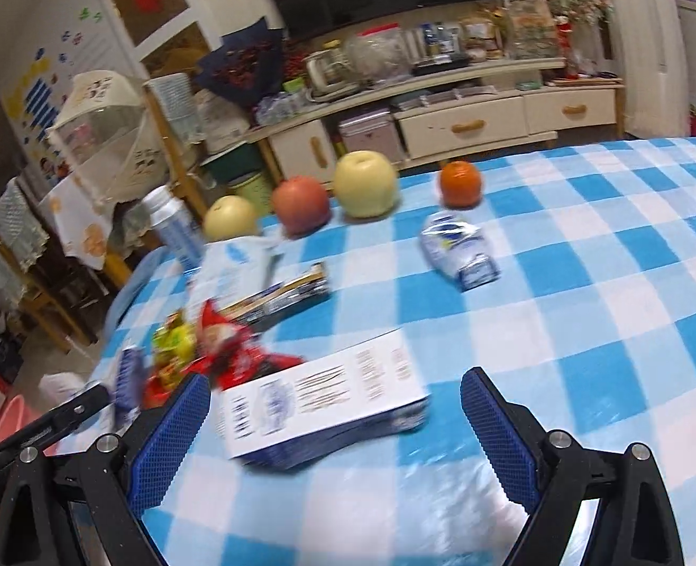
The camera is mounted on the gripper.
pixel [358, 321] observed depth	0.27 m.
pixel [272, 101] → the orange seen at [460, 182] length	1.19 m.
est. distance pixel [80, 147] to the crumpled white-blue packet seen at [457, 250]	1.49 m.
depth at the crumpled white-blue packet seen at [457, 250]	0.26 m.
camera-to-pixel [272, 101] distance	1.20 m.
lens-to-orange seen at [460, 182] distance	0.32 m.
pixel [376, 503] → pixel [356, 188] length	0.31 m.
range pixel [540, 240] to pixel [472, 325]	0.12 m.
